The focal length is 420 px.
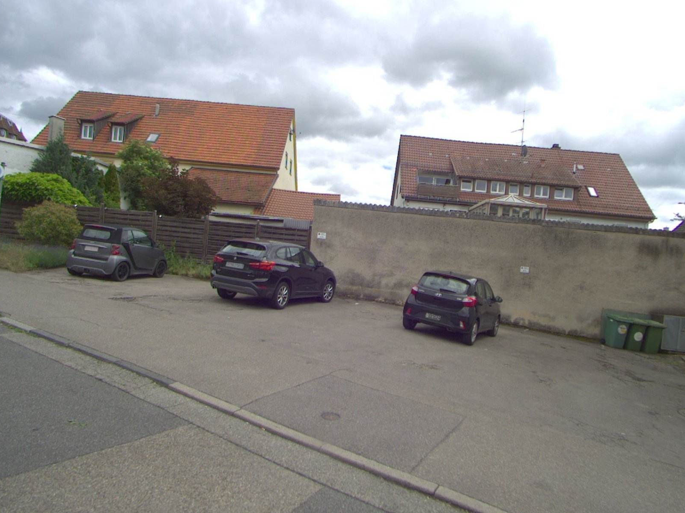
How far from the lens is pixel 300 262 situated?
1128cm

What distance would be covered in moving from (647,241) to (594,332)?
366 centimetres

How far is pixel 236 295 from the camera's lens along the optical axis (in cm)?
1126

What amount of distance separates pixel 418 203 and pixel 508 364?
25.4 meters

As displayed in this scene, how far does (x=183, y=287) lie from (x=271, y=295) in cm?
375

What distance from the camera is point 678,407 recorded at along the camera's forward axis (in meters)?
6.68

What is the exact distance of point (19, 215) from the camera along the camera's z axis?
50.8 ft

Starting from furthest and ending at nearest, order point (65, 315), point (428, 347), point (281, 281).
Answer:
point (281, 281) > point (428, 347) > point (65, 315)

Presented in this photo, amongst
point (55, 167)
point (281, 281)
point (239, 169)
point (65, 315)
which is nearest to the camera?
point (65, 315)

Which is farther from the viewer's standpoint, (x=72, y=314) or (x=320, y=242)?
(x=320, y=242)

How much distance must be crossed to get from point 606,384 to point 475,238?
25.5 ft

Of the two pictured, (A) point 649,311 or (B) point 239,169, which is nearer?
(A) point 649,311

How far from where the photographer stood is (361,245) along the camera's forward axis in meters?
15.1

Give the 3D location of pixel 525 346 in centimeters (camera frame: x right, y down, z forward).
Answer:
(473, 224, 1073)

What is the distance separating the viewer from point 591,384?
24.6 ft

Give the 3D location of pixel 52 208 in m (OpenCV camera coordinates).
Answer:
(-9.40, -1.48, 14.04)

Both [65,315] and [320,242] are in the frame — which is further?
[320,242]

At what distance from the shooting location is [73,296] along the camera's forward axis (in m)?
8.98

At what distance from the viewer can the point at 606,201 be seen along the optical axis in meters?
32.7

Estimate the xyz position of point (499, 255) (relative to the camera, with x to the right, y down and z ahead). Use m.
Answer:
(5.61, -0.03, 14.95)

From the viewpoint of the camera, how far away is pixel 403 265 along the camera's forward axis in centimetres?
1505

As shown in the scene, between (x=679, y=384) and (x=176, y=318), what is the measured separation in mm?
10961

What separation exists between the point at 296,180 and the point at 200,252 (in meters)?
27.8
